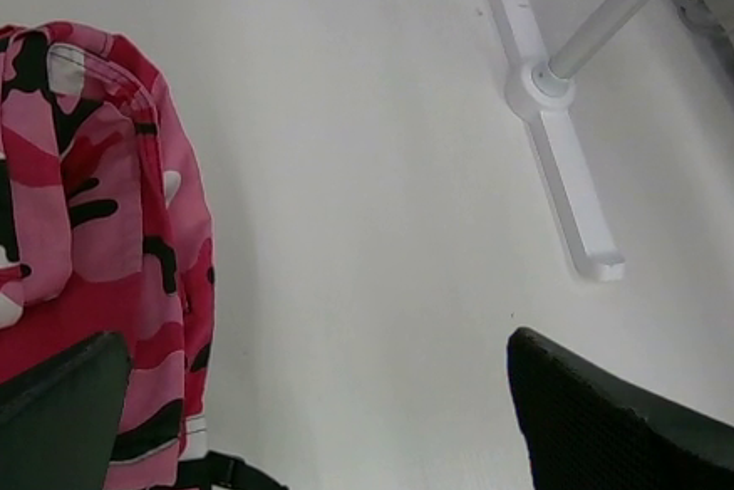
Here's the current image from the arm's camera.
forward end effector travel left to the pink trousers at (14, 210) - 18 cm
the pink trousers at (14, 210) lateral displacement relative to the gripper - 17 cm to the left
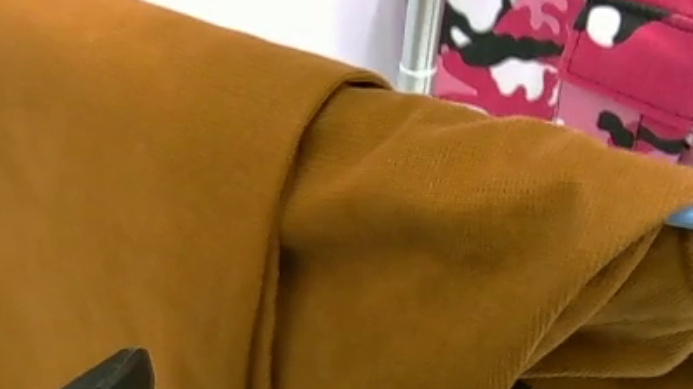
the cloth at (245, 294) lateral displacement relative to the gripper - 1 cm to the left
